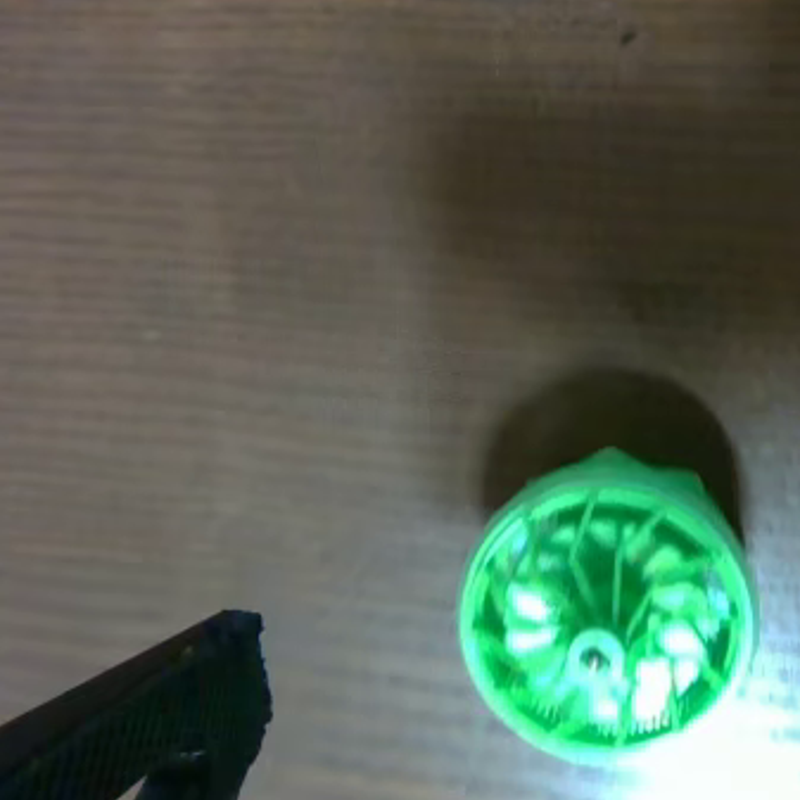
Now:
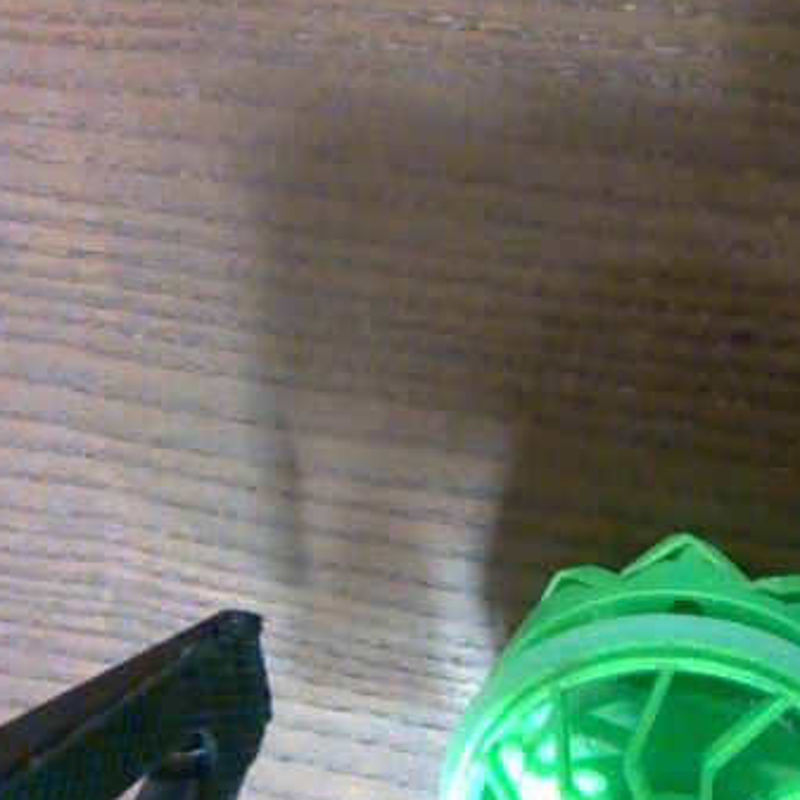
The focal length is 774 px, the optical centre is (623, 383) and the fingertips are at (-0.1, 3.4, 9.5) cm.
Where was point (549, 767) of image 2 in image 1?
[526, 577]
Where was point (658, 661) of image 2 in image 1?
[587, 493]
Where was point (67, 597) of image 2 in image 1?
[187, 529]
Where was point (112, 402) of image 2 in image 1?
[233, 385]
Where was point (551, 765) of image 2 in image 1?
[527, 575]
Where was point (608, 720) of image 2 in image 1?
[558, 539]
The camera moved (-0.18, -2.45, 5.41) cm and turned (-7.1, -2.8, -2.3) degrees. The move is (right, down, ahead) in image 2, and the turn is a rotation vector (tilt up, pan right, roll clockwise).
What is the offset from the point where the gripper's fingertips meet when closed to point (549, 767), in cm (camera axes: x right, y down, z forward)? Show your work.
Match in image 1: (526, 577)
Lens distortion: small
Corrected for the turn = (526, 577) rotated by (7.1, 2.8, 2.3) degrees = (560, 474)
Shift in y = 474 − 767 = -293 px
Pixels from centre = 474 − 383 = 91 px
Depth = (focal length × move down − pixels from centre × move ahead) / shift = (774 × (-2.45) − 91 × 5.41) / (-293) = (-1896.3 − 492.31) / (-293) = -2388.61 / (-293) = 8.2 cm
Right of the camera = (x − centre x) × depth / focal length = (549 − 623) × 8.2 / 774 = -0.8 cm
Down from the camera = (y − centre y) × depth / focal length = (767 − 383) × 8.2 / 774 = 4.1 cm
From the fingertips = (right, down, depth) − fingertips = (-0.8, 4.1, 8.2) − (-0.1, 3.4, 9.5) = (-0.7, 0.7, -1.3) cm
Would closing now pinch that exact spot? yes
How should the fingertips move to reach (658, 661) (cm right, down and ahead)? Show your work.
Match in image 1: (587, 493)
Lens distortion: small
Corrected for the turn = (587, 493) rotated by (7.1, 2.8, 2.3) degrees = (623, 396)
Shift in y = 396 − 661 = -265 px
Pixels from centre = 396 − 383 = 13 px
Depth = (focal length × move down − pixels from centre × move ahead) / shift = (774 × (-2.45) − 13 × 5.41) / (-265) = (-1896.3 − 70.33) / (-265) = -1966.63 / (-265) = 7.4 cm
Right of the camera = (x − centre x) × depth / focal length = (658 − 623) × 7.4 / 774 = 0.3 cm
Down from the camera = (y − centre y) × depth / focal length = (661 − 383) × 7.4 / 774 = 2.7 cm
From the fingertips = (right, down, depth) − fingertips = (0.3, 2.7, 7.4) − (-0.1, 3.4, 9.5) = (0.4, -0.7, -2.1) cm
Would closing now pinch that exact spot? maybe
